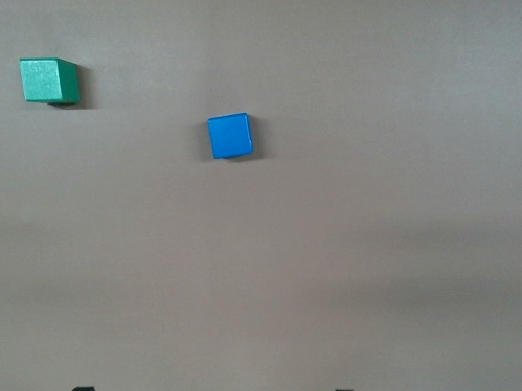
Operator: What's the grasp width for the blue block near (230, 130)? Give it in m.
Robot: 0.050
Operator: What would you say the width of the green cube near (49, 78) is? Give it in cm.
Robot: 6.5
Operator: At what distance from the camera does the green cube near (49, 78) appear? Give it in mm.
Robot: 489
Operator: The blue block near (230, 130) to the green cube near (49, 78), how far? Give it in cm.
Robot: 22.9
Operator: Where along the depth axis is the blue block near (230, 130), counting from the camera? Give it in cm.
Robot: 49.1
